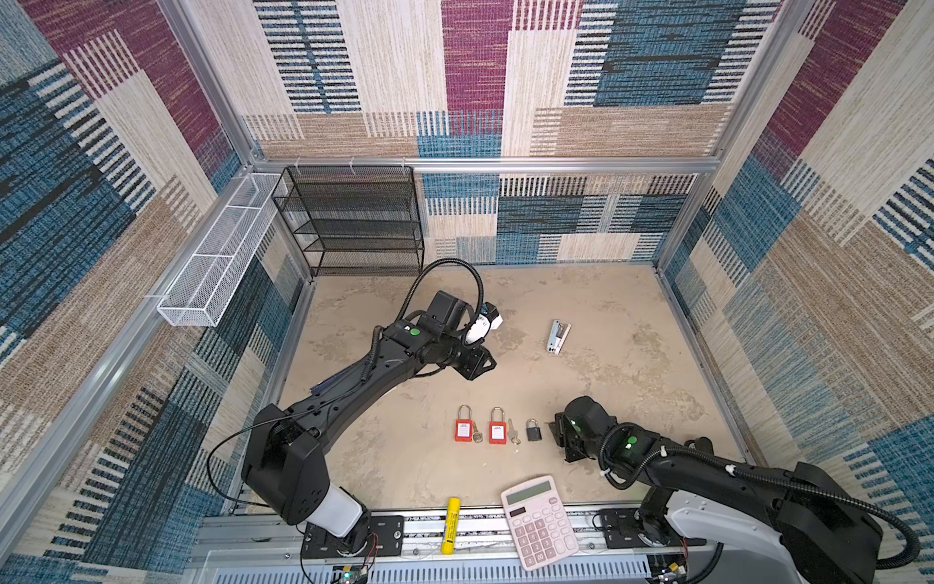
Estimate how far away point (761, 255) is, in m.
0.850
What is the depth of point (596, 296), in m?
1.171
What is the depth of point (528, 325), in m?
1.084
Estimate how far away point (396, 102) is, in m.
0.861
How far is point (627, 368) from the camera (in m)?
1.002
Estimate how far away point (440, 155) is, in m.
0.978
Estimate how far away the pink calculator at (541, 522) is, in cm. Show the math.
Endpoints: (515, 531), (567, 513)
True size ≈ 11.2 cm
Size in the image = √((567 - 515)² + (531 - 513)²) = 55 px
Focal length ≈ 370 px
Distance = focal length · true size / size in the image = 370 · 11.2 / 55 = 75.3 cm
